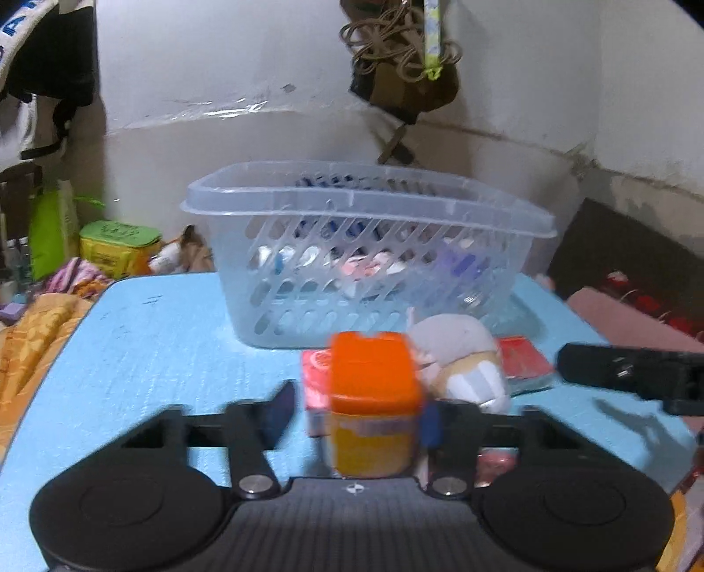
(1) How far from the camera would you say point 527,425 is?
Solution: Its depth is about 3.3 in.
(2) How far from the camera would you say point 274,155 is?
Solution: Its depth is about 35.0 in.
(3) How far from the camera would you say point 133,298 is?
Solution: Its depth is about 12.0 in.
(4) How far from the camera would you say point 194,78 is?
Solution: Its depth is about 28.1 in.
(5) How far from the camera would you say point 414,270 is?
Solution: Its depth is about 8.9 in.
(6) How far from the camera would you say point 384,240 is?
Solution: Its depth is about 8.1 in.
